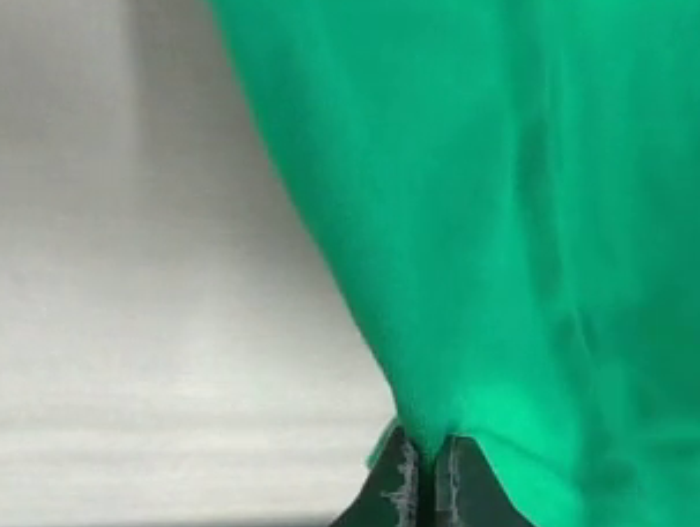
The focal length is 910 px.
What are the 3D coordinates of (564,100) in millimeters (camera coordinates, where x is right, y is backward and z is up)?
(67, -283, 51)

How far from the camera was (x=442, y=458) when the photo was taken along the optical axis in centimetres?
13.3

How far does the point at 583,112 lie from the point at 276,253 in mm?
106

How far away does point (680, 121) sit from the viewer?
11.73 inches

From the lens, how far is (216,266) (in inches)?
10.62

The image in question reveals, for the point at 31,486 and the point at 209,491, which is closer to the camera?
the point at 31,486

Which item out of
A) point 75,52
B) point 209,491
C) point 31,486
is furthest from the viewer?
point 209,491

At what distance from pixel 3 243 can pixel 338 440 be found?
118 mm

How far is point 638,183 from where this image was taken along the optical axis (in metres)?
0.291

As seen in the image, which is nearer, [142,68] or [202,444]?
[142,68]

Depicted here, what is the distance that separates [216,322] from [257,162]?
0.158ft

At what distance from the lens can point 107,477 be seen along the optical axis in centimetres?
27.3

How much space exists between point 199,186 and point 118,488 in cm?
9.4

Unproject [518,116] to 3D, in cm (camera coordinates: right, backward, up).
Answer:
(5.2, -27.7, 4.4)

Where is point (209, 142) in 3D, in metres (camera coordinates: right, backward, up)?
(-0.038, -0.260, 0.033)

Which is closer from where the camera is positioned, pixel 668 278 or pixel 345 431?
pixel 668 278

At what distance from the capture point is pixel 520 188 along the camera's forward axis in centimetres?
27.8

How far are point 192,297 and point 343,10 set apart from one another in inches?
3.58

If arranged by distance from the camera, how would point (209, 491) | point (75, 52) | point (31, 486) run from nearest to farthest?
1. point (75, 52)
2. point (31, 486)
3. point (209, 491)

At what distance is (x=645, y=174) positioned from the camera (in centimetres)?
29.2

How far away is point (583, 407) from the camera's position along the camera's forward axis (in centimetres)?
26.3

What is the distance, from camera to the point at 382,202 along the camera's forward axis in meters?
0.264

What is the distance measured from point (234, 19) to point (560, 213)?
0.366ft
